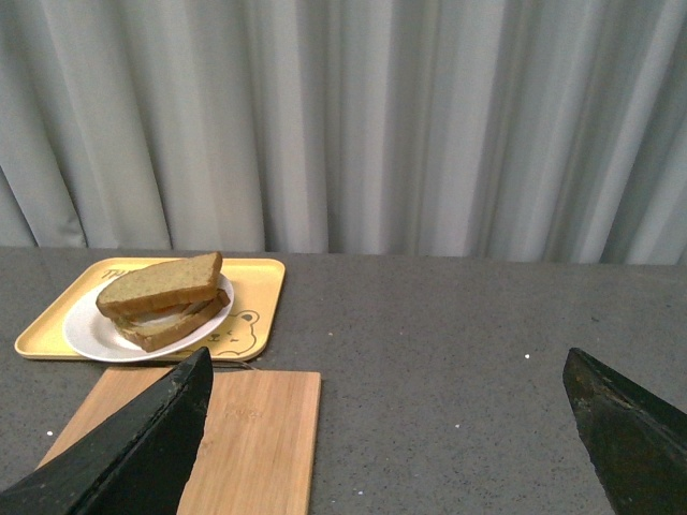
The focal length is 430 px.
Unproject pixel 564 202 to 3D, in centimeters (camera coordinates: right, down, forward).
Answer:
(36.4, -10.0, 70.2)

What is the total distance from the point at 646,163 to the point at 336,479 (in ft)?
2.134

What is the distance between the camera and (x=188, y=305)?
52.7cm

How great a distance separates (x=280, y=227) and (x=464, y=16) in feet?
1.362

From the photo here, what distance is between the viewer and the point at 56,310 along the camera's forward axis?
1.932ft

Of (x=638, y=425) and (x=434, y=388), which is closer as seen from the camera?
(x=638, y=425)

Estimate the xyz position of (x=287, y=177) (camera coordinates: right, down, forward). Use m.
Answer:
(-0.090, -0.135, 0.676)

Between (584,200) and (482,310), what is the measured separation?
281 mm

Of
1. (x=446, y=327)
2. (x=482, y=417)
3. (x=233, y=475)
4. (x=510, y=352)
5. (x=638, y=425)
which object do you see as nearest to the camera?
(x=638, y=425)

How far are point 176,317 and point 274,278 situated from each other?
180mm

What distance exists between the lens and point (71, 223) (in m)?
0.727

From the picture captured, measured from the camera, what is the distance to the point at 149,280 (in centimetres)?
53.1

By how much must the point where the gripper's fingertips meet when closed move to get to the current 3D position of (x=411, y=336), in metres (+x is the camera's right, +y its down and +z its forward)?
(0.078, 0.071, 0.443)

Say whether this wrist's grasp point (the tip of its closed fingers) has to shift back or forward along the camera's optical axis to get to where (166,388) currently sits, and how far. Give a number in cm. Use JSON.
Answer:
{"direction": "back", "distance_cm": 1.9}

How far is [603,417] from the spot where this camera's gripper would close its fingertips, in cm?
4.8

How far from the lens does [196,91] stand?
592mm

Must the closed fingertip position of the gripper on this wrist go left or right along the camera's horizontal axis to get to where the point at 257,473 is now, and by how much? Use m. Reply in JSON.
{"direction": "left", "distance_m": 0.081}

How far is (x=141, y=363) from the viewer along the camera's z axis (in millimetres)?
501

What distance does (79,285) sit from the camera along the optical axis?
0.643 m

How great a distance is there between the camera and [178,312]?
1.711ft

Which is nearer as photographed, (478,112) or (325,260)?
(478,112)

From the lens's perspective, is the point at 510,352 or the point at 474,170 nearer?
the point at 510,352

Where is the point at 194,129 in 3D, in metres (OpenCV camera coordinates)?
(-0.219, -0.197, 0.625)

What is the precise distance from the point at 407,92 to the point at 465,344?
0.372m

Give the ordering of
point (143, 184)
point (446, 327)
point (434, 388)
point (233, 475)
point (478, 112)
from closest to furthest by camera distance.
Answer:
point (233, 475) → point (434, 388) → point (446, 327) → point (478, 112) → point (143, 184)

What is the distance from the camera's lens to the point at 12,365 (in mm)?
502

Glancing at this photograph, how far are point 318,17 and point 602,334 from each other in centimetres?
56.5
